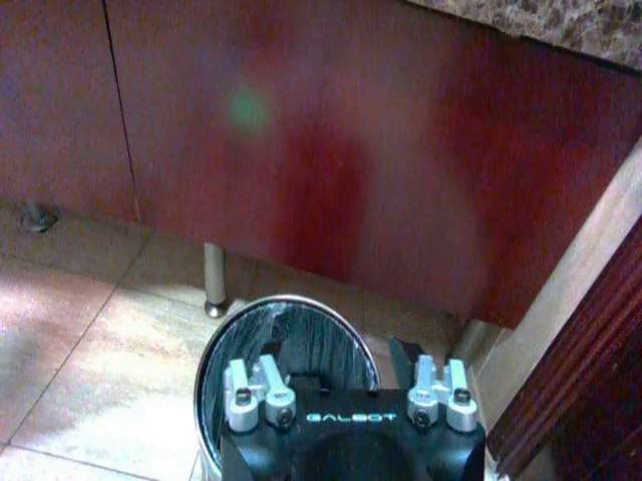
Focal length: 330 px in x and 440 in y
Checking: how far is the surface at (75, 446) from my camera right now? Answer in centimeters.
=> ~54.6 centimeters
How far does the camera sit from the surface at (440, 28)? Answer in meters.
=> ~0.414 meters
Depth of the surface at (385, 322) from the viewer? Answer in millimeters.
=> ~842 millimeters
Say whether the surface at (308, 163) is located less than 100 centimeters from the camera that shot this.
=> yes
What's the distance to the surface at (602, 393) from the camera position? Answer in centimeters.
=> ~49.1 centimeters
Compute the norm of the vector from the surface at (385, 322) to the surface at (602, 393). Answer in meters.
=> ~0.440 meters
